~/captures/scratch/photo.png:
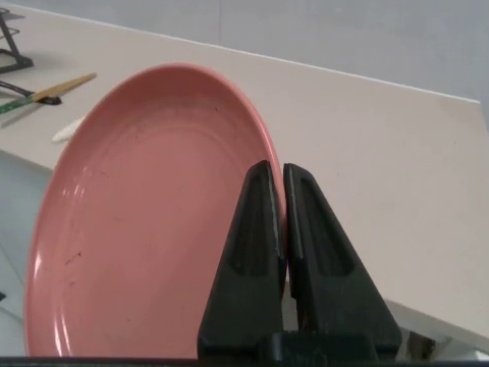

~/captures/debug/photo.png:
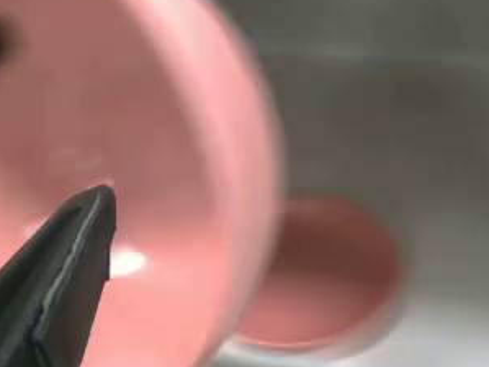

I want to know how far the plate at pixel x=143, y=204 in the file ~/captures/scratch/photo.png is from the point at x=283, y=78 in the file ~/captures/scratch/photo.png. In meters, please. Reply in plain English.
~0.641 meters
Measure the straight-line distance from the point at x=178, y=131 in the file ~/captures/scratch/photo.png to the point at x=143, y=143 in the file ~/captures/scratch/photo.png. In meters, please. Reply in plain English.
It comes to 0.027 meters.
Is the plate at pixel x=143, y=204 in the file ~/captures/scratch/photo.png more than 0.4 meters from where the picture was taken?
no
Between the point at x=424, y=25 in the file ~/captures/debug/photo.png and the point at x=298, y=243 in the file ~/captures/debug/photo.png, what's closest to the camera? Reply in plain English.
Going with the point at x=298, y=243 in the file ~/captures/debug/photo.png.
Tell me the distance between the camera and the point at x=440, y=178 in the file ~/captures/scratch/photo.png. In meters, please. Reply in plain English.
That's 0.496 meters.
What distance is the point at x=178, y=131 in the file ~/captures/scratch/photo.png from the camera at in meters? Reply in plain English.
It's 0.180 meters away.
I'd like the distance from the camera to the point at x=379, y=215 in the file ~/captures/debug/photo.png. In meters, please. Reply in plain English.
The point at x=379, y=215 in the file ~/captures/debug/photo.png sits about 0.508 meters away.
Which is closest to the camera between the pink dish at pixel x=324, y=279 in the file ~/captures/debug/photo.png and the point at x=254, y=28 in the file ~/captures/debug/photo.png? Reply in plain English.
The closer one is the pink dish at pixel x=324, y=279 in the file ~/captures/debug/photo.png.
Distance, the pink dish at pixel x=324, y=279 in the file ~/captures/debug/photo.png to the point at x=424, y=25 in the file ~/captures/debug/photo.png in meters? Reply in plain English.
Close to 0.424 meters.
